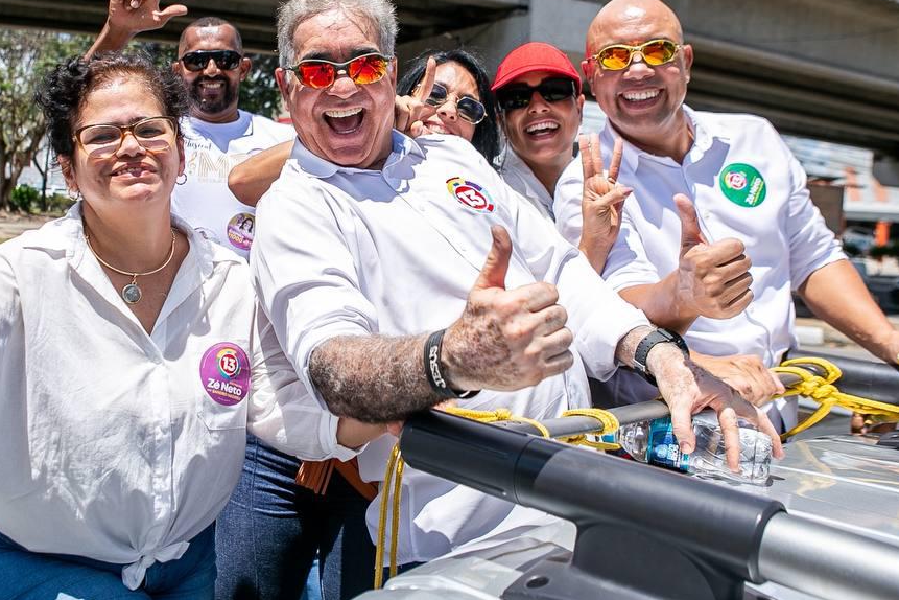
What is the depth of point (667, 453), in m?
1.824
